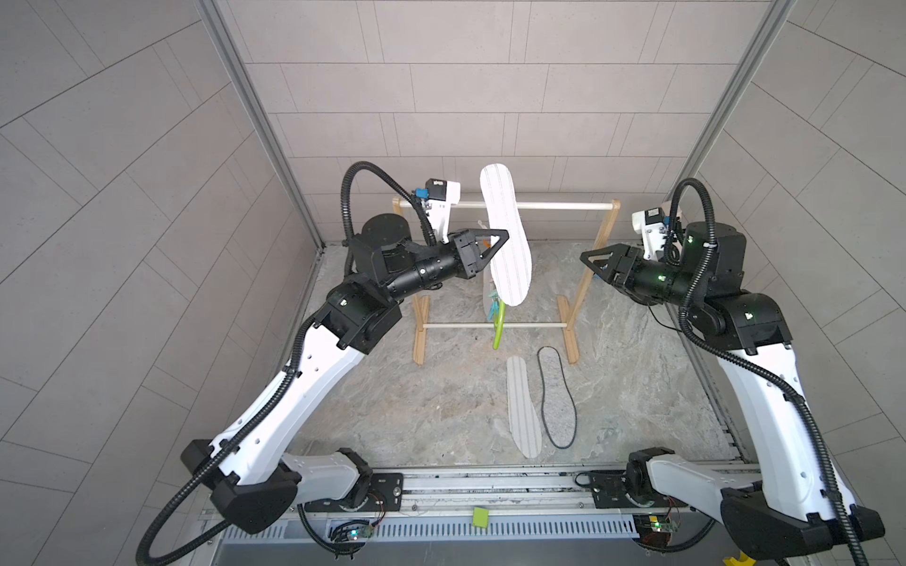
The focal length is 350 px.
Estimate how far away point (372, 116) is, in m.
0.926
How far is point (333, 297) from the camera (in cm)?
43.9
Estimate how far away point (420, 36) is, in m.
0.783
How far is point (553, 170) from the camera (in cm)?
106.4
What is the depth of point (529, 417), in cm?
84.3
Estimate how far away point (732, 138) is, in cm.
88.2
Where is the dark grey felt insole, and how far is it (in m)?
(559, 409), 0.853 m
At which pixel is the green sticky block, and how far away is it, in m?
(480, 516), 0.696 m
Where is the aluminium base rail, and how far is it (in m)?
(515, 494), 0.745 m
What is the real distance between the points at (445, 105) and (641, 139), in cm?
55.3
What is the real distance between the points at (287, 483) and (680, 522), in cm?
73.7
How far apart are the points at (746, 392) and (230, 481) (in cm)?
59.1
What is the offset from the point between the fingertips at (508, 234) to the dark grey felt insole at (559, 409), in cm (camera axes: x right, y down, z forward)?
16.0, 39.6, 31.5
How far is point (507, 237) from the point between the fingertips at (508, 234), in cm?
0.8
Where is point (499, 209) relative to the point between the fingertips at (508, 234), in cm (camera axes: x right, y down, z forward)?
-1.4, -3.8, -0.4
